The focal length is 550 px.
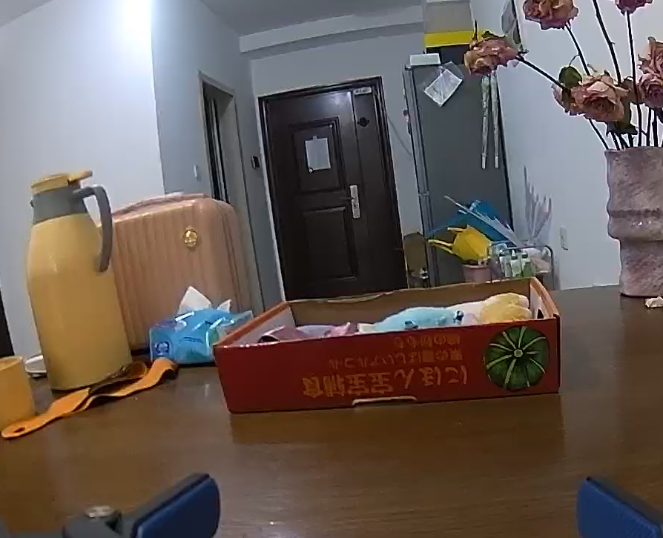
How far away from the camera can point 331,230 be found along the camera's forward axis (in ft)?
16.728

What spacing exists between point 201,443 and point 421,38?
4919 millimetres

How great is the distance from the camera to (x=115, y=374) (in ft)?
2.410

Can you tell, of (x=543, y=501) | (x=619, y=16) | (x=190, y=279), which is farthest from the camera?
(x=619, y=16)

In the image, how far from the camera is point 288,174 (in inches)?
200.92

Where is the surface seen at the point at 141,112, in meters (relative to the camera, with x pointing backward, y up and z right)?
(-2.994, 0.929, -1.111)

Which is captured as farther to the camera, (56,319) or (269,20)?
(269,20)

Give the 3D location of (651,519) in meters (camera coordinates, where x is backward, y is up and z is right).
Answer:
(-0.085, -0.047, 0.061)

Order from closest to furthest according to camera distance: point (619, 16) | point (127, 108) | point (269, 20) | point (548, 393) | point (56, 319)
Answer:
point (548, 393) < point (56, 319) < point (619, 16) < point (127, 108) < point (269, 20)

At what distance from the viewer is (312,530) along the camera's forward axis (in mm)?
302

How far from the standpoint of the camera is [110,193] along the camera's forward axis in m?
3.057

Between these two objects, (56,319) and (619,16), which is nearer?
(56,319)

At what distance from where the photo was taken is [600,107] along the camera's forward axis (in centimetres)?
63.5

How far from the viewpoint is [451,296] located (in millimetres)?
672

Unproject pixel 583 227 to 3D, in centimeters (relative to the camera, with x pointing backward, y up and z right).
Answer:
(-179.4, 16.7, 87.3)

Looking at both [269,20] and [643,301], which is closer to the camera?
[643,301]

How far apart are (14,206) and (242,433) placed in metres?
3.380

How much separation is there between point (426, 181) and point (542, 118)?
46.10 inches

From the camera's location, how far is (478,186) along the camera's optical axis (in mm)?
3252

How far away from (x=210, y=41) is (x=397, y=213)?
225.2cm

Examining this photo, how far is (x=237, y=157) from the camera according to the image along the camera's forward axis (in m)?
4.495

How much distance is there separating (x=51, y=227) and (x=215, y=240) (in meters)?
0.263

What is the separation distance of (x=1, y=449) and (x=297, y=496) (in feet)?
1.297
